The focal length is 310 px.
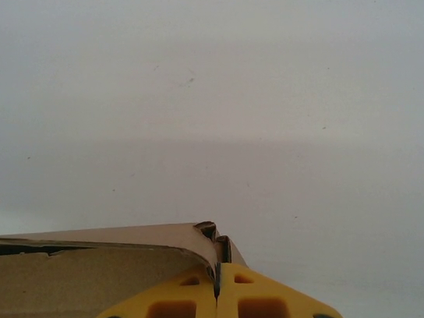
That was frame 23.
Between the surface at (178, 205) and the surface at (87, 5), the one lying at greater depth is the surface at (87, 5).
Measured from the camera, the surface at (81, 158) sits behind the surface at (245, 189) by 3.5 cm.
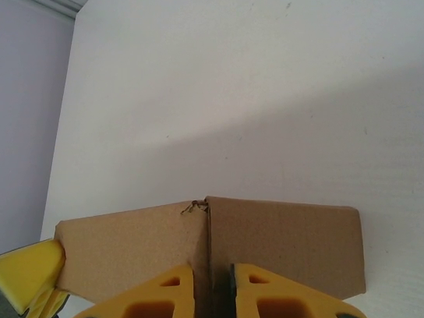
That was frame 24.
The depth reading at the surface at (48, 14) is 66.3 cm.
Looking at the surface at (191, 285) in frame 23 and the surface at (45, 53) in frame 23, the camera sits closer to the surface at (191, 285) in frame 23.
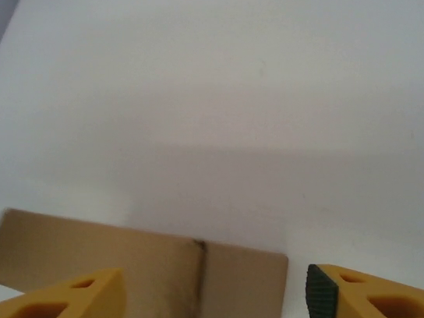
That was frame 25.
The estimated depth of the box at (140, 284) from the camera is 12.5 cm.
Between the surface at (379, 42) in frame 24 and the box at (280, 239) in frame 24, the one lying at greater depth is the surface at (379, 42) in frame 24.
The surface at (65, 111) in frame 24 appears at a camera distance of 61.2 cm.
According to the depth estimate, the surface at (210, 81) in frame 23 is 26.5 cm from the camera.
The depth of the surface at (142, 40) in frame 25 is 35.5 cm.
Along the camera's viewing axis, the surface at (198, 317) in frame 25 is 11.0 cm out.
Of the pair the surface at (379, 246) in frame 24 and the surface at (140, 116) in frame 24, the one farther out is the surface at (140, 116) in frame 24.
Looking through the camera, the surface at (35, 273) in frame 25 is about 15.9 cm away.
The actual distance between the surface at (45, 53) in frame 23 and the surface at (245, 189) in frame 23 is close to 25.3 cm.
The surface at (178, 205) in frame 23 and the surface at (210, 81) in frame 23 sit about 11.2 cm from each other.
